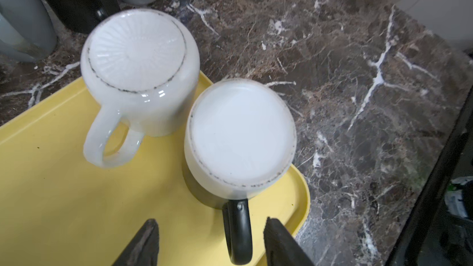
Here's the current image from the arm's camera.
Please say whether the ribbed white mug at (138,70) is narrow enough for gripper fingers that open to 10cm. Yep.
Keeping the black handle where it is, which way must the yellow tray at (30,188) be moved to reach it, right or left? Right.
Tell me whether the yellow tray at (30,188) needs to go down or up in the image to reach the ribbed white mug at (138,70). Up.
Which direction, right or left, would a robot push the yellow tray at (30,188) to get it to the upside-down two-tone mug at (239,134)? Right.
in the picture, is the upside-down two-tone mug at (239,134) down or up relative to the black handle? Up.
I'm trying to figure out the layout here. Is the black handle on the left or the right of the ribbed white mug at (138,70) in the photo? Right.
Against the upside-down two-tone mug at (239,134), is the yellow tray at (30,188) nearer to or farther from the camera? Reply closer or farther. Farther.
